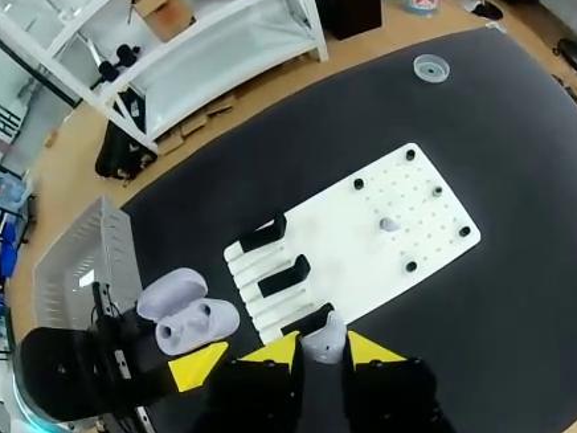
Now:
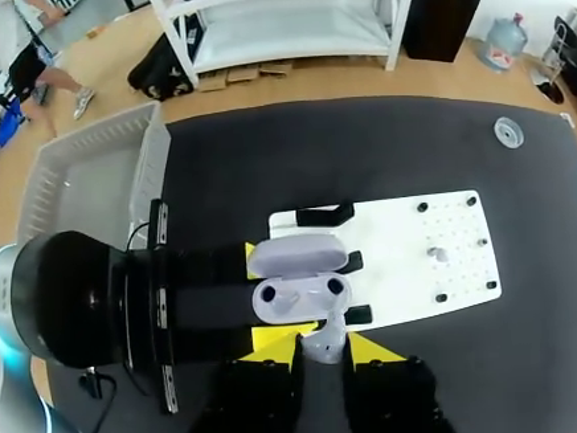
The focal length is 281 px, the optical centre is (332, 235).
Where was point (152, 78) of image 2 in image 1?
[116, 162]
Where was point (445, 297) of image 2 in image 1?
[414, 264]
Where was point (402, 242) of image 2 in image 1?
[351, 226]
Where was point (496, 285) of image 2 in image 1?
[471, 229]
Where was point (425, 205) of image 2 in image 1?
[360, 181]
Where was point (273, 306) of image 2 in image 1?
[170, 341]
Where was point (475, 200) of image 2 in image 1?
[414, 152]
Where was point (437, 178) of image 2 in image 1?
[368, 147]
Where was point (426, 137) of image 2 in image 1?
[344, 112]
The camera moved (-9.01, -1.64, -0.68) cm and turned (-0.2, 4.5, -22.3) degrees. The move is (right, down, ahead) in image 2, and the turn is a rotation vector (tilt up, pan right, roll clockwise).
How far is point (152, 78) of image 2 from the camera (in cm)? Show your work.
In image 1: (116, 162)
Lens distortion: too large to triangulate
Depth by eye ≈ 116.4 cm
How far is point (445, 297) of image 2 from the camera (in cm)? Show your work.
In image 1: (414, 264)
Lens distortion: too large to triangulate
Depth by eye ≈ 32.3 cm
